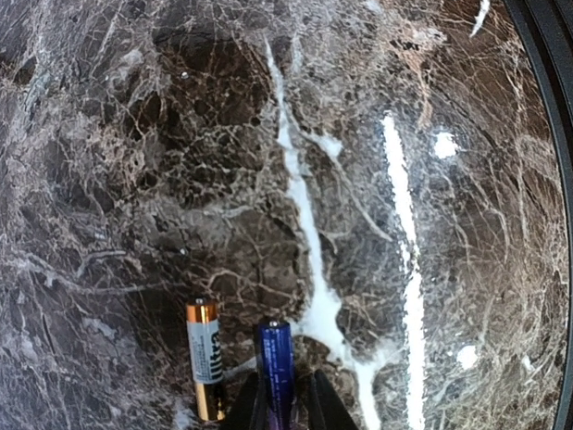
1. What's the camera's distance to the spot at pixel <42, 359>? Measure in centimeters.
10.2 centimeters or so.
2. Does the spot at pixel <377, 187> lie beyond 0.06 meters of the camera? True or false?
True.
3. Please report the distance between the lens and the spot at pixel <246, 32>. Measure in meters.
About 0.108 meters.
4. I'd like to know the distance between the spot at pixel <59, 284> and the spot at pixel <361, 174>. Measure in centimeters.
Straight line: 12.4 centimeters.
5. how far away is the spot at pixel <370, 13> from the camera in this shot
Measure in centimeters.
10.7 centimeters, roughly.
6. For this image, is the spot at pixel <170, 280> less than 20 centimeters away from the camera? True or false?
True.
